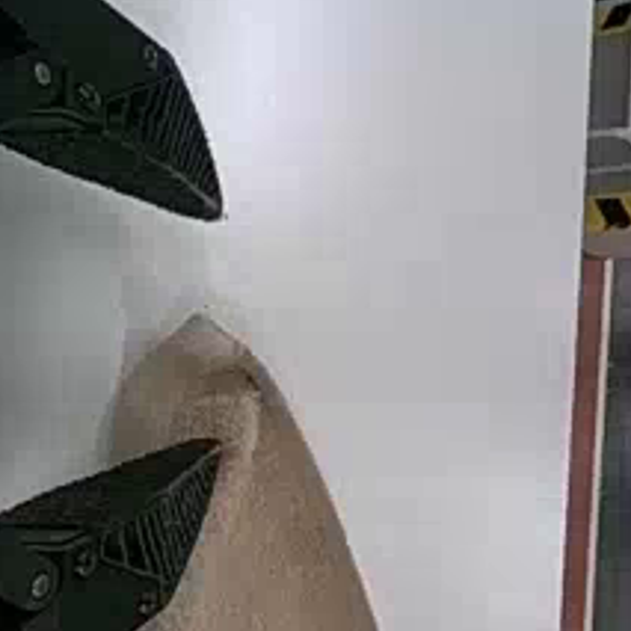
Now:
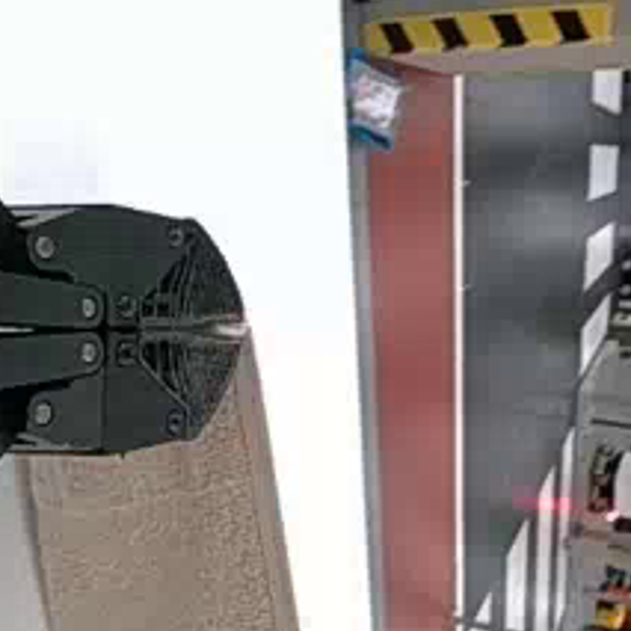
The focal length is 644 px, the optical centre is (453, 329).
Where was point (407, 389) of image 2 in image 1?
hidden
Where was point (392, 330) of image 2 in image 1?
hidden
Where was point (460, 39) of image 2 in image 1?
[623, 218]
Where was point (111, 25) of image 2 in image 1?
[396, 34]
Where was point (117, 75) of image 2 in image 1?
[392, 86]
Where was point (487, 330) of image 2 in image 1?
[623, 526]
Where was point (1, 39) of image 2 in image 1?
[297, 10]
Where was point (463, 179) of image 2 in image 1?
[607, 361]
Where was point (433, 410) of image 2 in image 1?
hidden
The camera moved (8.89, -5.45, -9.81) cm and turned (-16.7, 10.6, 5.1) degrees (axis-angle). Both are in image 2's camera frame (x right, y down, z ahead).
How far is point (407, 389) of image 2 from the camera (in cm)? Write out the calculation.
Match in image 1: hidden, so can't triangulate
Depth by eye ≈ 277.6 cm
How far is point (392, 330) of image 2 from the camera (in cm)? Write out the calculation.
Match in image 1: hidden, so can't triangulate
Depth by eye ≈ 259.9 cm
